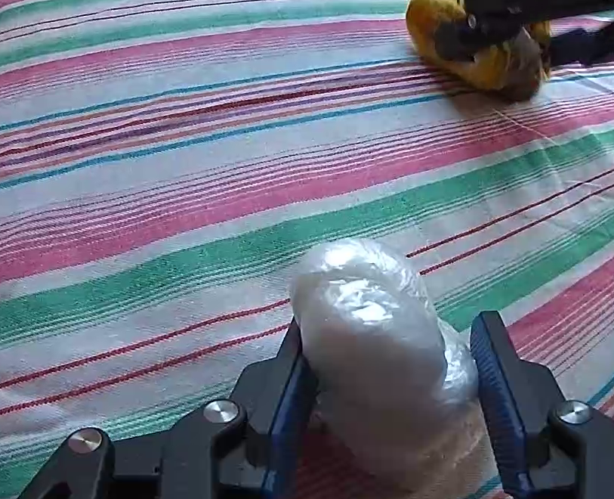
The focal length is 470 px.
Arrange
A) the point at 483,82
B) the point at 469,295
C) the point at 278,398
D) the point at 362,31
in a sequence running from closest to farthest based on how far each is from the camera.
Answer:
the point at 278,398
the point at 469,295
the point at 483,82
the point at 362,31

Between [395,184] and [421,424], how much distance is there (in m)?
0.100

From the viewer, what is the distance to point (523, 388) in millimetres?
80

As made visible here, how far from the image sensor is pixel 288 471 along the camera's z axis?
3.09 inches

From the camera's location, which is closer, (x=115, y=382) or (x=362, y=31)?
(x=115, y=382)

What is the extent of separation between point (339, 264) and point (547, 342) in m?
0.089

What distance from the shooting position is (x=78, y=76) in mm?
179

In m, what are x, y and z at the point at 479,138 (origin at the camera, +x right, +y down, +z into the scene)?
(0.077, -0.050, 0.195)

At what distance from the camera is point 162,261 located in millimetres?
141

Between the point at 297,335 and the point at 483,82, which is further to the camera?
the point at 483,82

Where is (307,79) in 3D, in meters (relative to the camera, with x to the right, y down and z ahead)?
(-0.001, -0.076, 0.198)

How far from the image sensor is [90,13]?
20.4 cm

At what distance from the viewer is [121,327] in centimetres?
12.8

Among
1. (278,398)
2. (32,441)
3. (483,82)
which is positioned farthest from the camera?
(483,82)

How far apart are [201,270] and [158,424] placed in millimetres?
49

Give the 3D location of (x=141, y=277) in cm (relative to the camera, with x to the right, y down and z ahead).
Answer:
(-5.1, 0.9, 13.7)

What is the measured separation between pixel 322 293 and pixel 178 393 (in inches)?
2.11

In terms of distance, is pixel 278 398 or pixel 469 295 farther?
pixel 469 295

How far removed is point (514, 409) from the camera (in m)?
0.075

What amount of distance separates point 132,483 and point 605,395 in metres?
0.148

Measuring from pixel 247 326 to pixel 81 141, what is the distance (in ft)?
0.316

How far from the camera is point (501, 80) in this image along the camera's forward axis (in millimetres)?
200

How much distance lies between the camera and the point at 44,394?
113mm
